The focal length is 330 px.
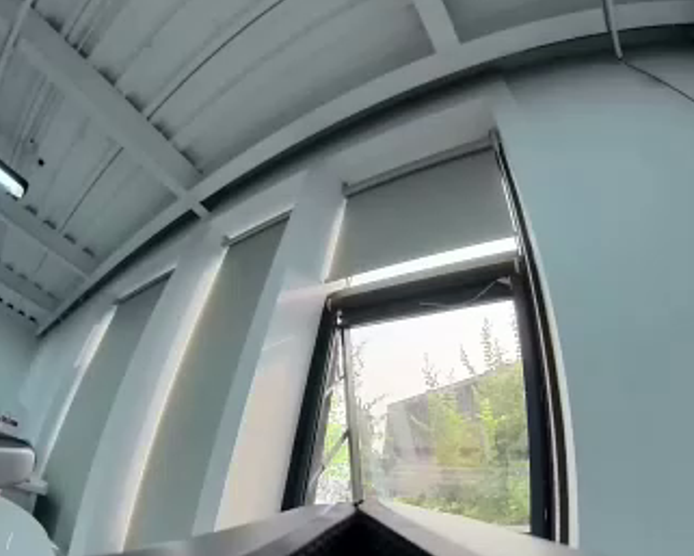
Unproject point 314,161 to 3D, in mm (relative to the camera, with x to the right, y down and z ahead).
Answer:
(-162, -589, 1654)

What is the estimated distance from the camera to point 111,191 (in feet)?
7.669

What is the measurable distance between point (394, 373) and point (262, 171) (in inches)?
56.73

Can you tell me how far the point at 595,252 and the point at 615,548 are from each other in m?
0.536

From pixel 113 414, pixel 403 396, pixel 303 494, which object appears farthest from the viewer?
pixel 113 414

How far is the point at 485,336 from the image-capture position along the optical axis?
104.4 centimetres

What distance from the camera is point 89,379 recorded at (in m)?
2.343

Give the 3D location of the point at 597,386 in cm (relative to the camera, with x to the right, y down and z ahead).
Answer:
(40.2, 15.7, 42.6)

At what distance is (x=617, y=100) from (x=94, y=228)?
3702 millimetres

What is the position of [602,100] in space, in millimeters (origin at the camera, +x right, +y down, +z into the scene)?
(812, -618, 881)

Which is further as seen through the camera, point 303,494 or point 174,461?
point 174,461

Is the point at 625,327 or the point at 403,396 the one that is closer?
the point at 625,327

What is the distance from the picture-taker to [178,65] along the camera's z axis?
1603 millimetres

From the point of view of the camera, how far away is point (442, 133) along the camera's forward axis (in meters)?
1.378

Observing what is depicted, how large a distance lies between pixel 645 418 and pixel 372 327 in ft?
3.282

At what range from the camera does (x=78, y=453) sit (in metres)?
1.783

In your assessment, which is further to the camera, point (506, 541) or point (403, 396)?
point (403, 396)

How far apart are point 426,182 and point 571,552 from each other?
1.459 metres

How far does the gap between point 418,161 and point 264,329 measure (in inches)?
40.60

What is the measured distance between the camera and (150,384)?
56.26 inches

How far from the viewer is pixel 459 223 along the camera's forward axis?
114.5 centimetres

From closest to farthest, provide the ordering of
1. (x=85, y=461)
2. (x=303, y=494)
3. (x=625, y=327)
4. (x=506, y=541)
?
(x=506, y=541), (x=625, y=327), (x=303, y=494), (x=85, y=461)

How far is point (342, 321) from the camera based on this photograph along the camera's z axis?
126.0cm
